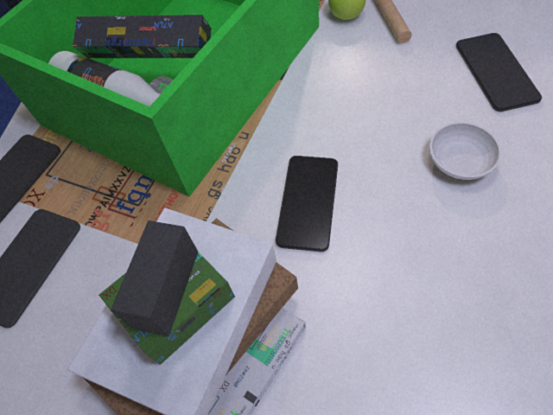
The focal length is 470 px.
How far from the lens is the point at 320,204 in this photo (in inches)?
25.61

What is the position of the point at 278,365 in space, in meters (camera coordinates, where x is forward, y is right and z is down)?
(0.548, 0.003, 0.182)

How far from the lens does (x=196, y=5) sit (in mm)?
900

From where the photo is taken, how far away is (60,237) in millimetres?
664

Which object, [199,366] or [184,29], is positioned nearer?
[199,366]

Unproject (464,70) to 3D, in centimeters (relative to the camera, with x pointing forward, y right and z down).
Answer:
(76.1, 30.6, -22.3)

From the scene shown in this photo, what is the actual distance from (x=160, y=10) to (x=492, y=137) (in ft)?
2.080

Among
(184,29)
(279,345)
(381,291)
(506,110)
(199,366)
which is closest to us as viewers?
(199,366)

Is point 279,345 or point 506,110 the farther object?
point 506,110

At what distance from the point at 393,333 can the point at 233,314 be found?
0.668 ft

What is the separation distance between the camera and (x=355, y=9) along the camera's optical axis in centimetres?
81.0

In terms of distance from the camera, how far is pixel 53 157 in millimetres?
739

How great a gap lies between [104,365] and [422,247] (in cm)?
39.9

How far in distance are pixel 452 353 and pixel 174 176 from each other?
0.417 m

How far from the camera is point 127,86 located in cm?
65.4

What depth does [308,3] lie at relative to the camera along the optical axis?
77.0cm

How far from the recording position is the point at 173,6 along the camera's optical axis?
905 mm
